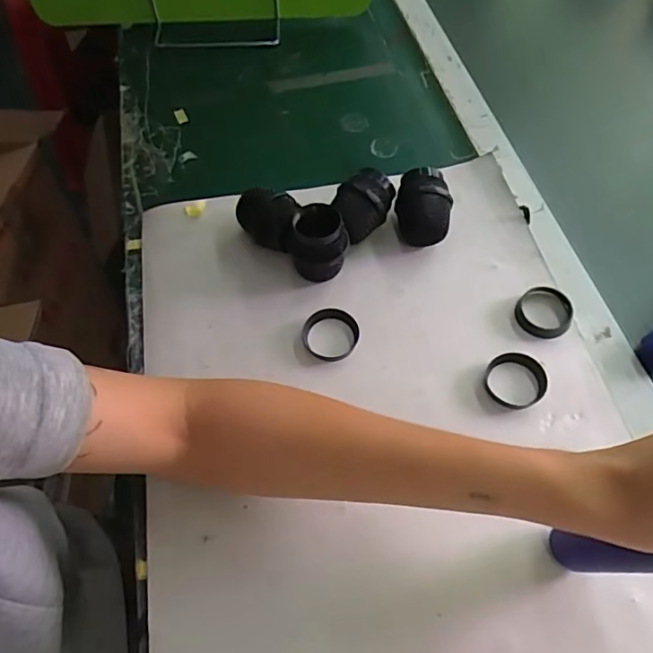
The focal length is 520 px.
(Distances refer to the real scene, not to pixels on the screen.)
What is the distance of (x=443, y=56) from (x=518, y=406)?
1.427ft

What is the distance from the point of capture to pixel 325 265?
0.414 metres

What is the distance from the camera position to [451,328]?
0.415m

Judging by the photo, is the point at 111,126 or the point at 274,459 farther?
the point at 111,126

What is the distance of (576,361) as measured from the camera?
0.404 m

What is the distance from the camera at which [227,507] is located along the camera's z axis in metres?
0.353

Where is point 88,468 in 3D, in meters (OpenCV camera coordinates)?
(-0.132, 0.079, 0.288)

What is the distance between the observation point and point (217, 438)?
0.298 meters

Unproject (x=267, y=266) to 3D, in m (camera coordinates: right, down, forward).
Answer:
(-0.052, -0.053, 0.457)

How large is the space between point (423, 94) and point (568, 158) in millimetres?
765

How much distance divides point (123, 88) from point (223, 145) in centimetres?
15.7

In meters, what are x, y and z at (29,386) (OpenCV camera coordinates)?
(-0.144, 0.029, 0.251)

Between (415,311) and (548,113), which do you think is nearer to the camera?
(415,311)

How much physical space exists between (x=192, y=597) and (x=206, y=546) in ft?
0.100

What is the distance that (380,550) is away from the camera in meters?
0.337

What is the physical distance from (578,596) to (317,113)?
0.493 meters

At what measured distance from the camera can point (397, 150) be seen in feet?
1.733

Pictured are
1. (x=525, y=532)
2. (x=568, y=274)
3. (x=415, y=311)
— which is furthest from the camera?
(x=568, y=274)

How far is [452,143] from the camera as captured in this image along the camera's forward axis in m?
0.536

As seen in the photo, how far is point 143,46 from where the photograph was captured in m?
0.678

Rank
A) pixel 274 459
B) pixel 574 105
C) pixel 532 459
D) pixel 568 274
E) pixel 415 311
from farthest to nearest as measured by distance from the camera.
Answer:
1. pixel 574 105
2. pixel 568 274
3. pixel 415 311
4. pixel 274 459
5. pixel 532 459

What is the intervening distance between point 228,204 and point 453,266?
21.6 centimetres

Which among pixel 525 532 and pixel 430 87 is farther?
pixel 430 87
